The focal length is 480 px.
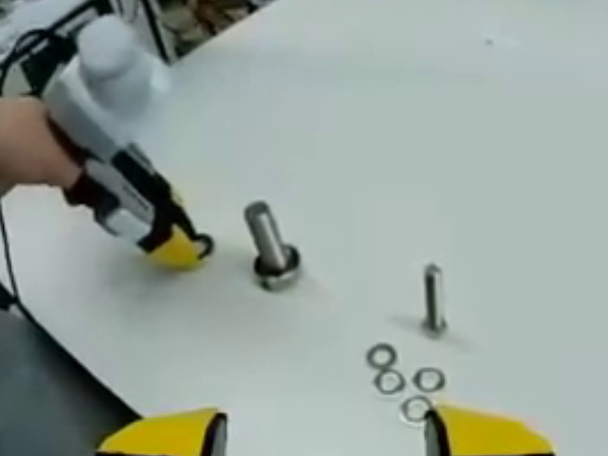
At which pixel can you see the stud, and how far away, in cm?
(271,239), 33.5 cm

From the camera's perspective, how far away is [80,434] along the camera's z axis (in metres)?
0.302

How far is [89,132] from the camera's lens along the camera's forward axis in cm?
27.8

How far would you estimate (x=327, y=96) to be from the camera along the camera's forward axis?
21.95 inches

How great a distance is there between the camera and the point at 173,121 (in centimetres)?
60.0

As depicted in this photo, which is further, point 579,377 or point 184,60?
point 184,60

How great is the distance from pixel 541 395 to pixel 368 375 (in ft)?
0.354

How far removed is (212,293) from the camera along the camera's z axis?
1.206 ft

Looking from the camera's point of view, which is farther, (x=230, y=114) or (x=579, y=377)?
(x=230, y=114)

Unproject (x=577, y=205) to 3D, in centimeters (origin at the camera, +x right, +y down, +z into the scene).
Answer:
(22.3, -1.6, 34.7)

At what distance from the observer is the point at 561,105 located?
0.449 m

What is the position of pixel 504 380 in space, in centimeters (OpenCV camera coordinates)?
(12.1, 9.3, 26.3)

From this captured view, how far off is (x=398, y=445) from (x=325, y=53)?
0.555 meters

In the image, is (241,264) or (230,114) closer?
(241,264)

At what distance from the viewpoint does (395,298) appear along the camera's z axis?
327 millimetres

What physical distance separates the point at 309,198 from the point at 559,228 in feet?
0.703

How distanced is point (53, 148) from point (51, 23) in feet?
1.409

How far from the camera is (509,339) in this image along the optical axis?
0.282 meters
